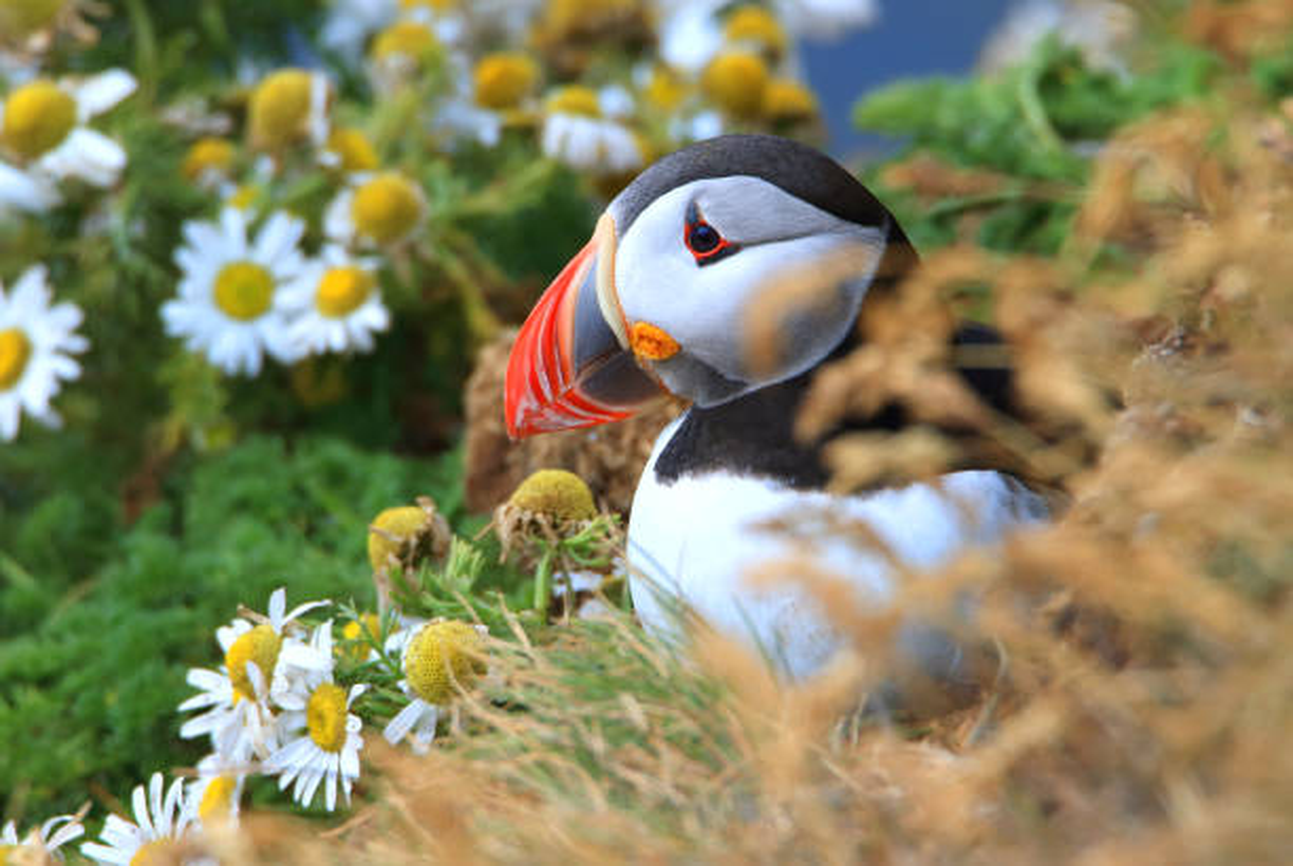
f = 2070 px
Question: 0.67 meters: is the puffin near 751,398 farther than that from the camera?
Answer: No

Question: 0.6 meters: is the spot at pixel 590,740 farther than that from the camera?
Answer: No

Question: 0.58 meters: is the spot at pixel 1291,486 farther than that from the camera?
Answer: No

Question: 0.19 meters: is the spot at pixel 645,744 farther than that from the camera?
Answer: Yes

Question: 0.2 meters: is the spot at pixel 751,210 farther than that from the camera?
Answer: Yes

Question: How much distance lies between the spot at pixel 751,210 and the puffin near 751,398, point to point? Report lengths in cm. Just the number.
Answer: 3.7

